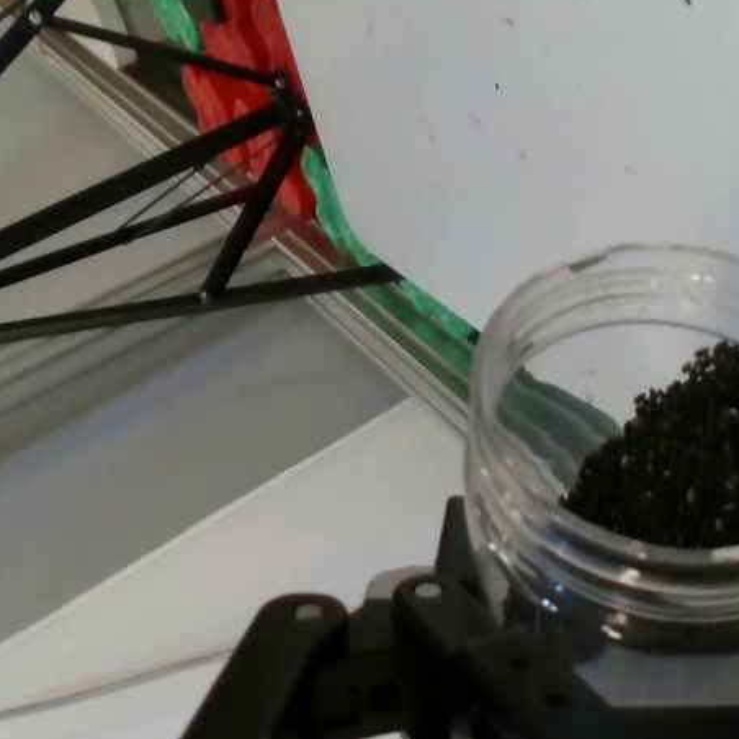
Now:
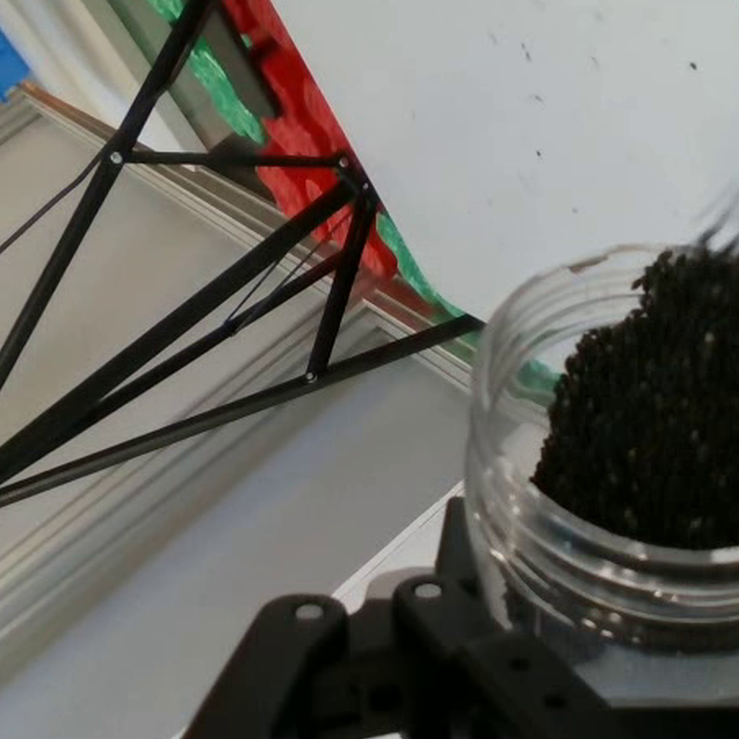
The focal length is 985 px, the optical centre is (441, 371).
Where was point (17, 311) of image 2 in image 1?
out of view
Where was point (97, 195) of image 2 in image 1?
[7, 51]
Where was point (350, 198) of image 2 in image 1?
[280, 122]
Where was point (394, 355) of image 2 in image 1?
[297, 292]
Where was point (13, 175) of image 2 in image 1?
out of view
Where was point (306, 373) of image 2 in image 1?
[200, 292]
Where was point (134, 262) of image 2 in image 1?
[32, 157]
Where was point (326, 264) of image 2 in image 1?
[237, 193]
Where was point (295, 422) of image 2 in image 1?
[175, 350]
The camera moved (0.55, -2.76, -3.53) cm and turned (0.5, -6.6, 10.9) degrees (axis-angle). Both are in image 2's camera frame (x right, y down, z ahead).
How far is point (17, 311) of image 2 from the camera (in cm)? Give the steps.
In image 1: out of view, so can't triangulate
Depth by eye ≈ 168.1 cm
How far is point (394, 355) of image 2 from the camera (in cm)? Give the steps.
In image 1: (297, 292)
Lens distortion: small
Corrected for the turn = (297, 292) rotated by (-0.5, 6.6, -10.9) degrees = (400, 319)
Shift in y = 319 − 355 = -36 px
Pixels from centre = 319 − 371 = -52 px
Depth = (focal length × move down − pixels from centre × move ahead) ÷ shift = (985 × (-2.76) − (-52) × (-3.53)) ÷ (-36) = (-2718.6 − 183.56) ÷ (-36) = -2902.16 ÷ (-36) = 80.6 cm
